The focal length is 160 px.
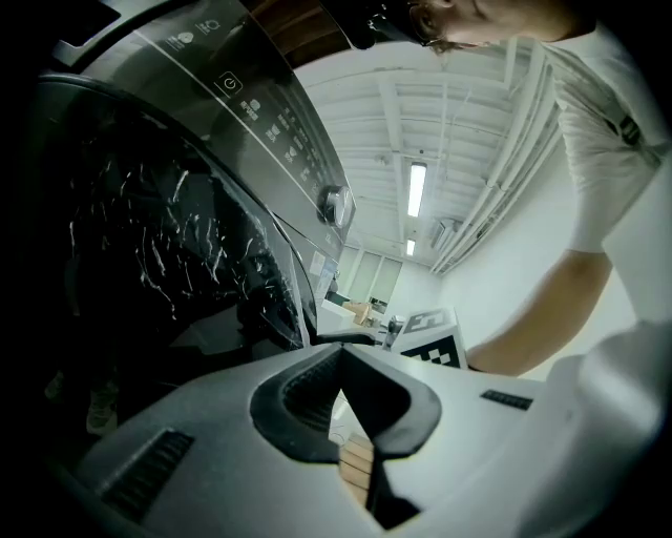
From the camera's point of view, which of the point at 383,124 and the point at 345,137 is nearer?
the point at 383,124

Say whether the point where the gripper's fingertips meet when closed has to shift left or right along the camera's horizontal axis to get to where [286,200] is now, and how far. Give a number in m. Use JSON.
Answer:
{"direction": "left", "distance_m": 0.060}

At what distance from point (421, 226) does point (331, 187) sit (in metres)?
3.659

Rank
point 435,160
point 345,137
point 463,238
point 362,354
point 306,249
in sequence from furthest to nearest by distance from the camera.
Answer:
point 463,238
point 345,137
point 435,160
point 306,249
point 362,354

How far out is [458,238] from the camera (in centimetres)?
249.2

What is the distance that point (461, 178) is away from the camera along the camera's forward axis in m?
1.665

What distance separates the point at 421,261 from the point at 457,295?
1862mm

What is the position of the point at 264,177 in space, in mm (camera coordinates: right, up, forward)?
(-63, 77, 117)

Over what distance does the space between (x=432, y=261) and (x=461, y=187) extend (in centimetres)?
301.6

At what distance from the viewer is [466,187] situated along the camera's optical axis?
1752 mm

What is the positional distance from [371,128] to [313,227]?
7.427 feet

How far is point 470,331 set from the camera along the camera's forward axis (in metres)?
1.889

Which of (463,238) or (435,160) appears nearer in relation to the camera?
(435,160)

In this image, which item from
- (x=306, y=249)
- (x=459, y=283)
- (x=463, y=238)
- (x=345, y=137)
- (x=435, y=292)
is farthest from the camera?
(x=435, y=292)

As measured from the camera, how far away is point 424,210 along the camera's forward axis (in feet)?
8.747

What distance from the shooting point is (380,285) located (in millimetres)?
4795

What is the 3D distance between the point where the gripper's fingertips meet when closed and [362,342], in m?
0.126

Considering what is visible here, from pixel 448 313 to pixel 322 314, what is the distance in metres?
2.133

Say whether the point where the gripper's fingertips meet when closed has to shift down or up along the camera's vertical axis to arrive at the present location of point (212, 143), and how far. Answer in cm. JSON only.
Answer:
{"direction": "up", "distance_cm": 13.5}

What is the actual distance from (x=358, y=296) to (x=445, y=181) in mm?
3860

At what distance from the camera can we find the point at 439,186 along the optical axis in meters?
2.014

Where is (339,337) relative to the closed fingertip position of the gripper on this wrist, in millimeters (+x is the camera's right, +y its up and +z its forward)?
(-6, -54, 121)

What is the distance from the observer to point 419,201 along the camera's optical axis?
6.914 feet

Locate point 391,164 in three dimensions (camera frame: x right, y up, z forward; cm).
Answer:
(79.3, 155.1, 206.6)

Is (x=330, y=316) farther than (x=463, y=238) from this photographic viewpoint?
No

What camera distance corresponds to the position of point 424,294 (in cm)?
434.6

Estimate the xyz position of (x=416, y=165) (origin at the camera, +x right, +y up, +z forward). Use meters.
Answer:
(0.899, 1.179, 1.530)
